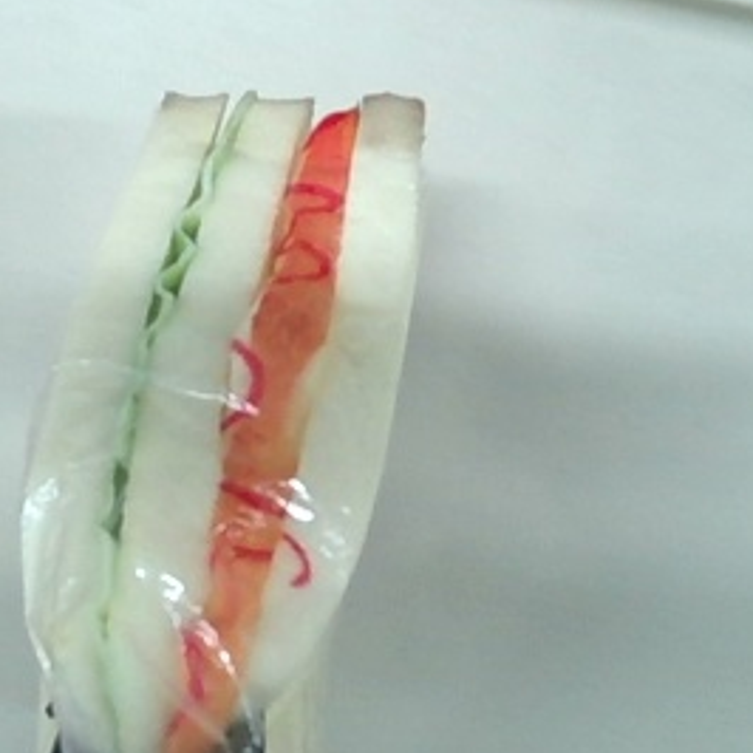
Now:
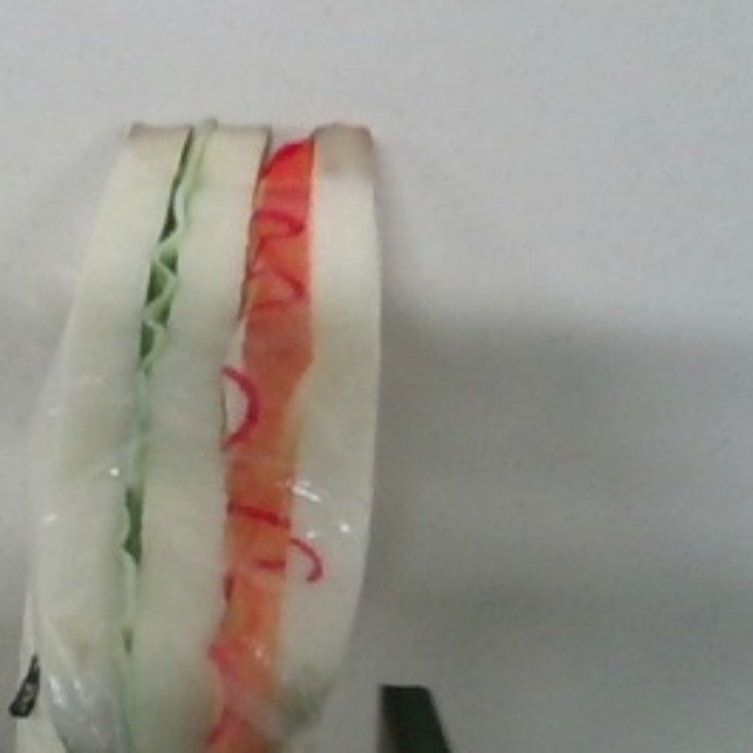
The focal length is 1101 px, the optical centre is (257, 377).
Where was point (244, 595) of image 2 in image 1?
moved
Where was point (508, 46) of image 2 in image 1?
out of view
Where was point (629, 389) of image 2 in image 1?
out of view
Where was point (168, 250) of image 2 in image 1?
moved
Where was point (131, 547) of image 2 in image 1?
moved
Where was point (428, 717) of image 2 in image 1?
on the gripper
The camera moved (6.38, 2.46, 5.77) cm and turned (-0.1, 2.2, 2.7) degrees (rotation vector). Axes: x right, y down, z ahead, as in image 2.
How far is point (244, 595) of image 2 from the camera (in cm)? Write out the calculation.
In image 1: it moved, so can't triangulate
Depth ≈ 15.3 cm
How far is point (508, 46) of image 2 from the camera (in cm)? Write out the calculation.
In image 1: out of view, so can't triangulate
Depth ≈ 20.5 cm
